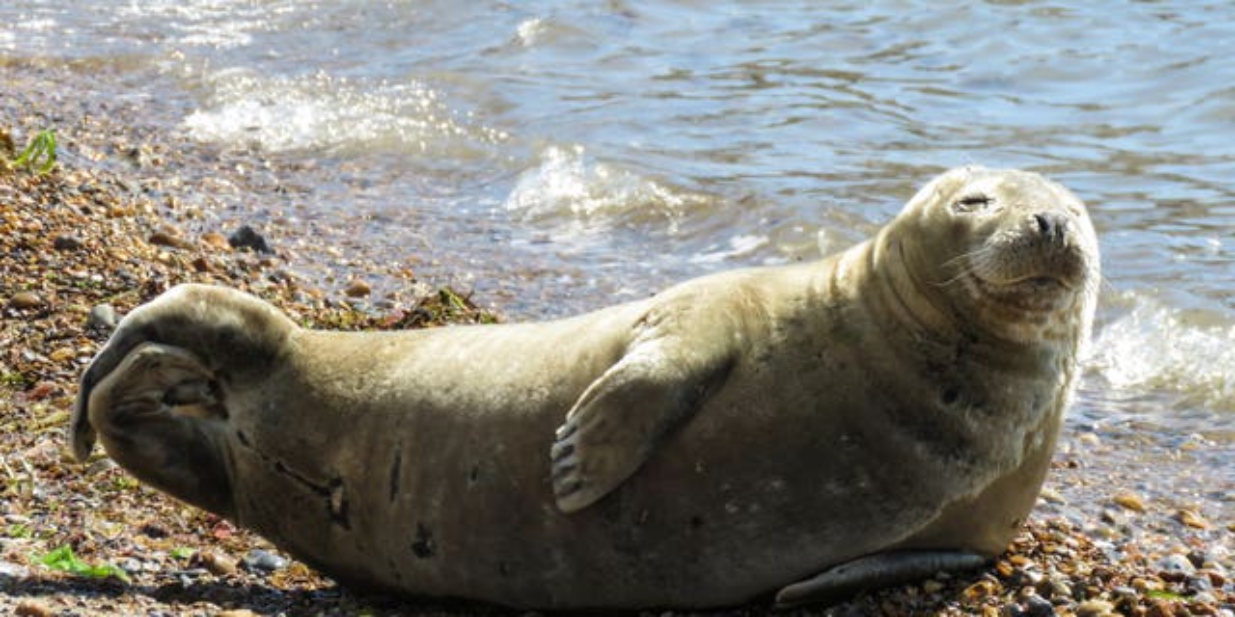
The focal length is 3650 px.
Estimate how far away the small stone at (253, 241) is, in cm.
1737.5
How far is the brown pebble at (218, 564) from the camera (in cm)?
1023.4
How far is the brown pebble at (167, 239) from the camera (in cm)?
1653.1
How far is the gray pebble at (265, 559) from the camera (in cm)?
1057.8
